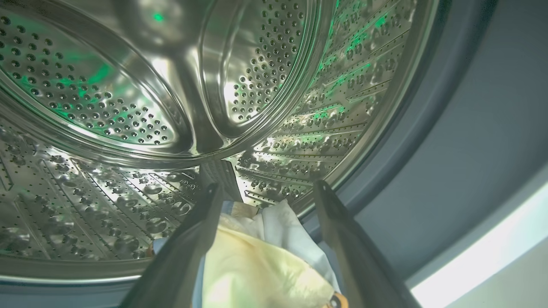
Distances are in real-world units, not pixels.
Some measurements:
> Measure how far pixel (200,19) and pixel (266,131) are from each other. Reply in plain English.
The distance from pixel (200,19) to pixel (266,131) is 209 mm.
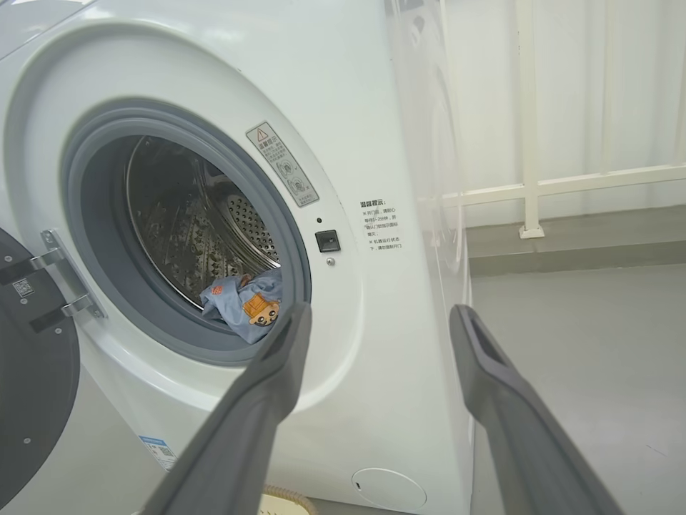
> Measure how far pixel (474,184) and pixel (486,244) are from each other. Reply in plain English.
The distance from pixel (474,184) to pixel (486,244) is 189 mm.
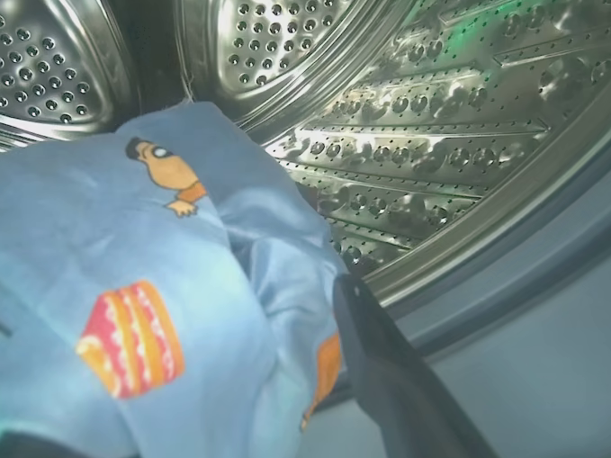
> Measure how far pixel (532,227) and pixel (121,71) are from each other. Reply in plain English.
The distance from pixel (532,227) to pixel (121,71) is 315 mm.
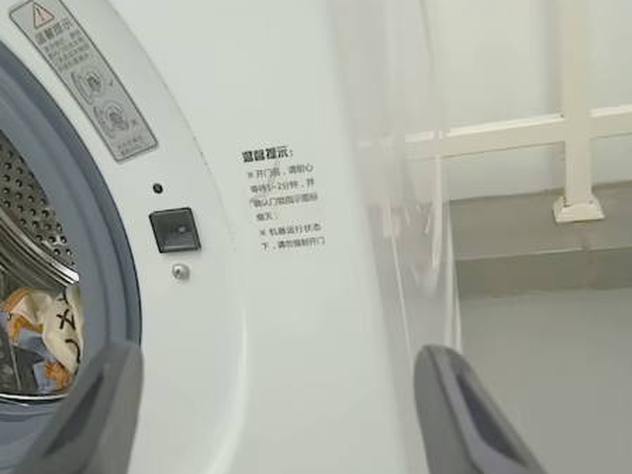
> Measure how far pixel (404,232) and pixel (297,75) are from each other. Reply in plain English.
The distance from pixel (404,232) to pixel (297,75) is 124 mm.
